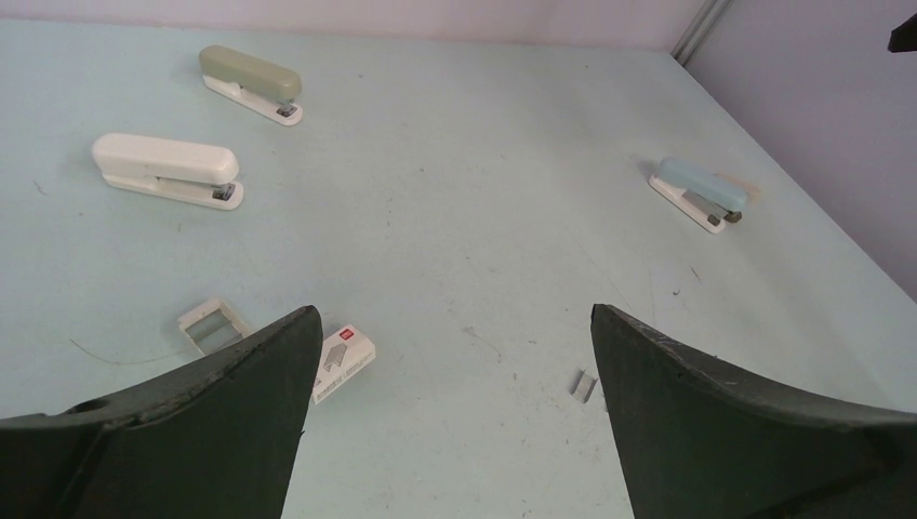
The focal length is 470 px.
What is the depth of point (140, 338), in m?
0.314
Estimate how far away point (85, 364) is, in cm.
29.6
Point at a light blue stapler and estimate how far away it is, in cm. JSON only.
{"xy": [702, 194], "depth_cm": 54.5}
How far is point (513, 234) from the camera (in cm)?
46.8
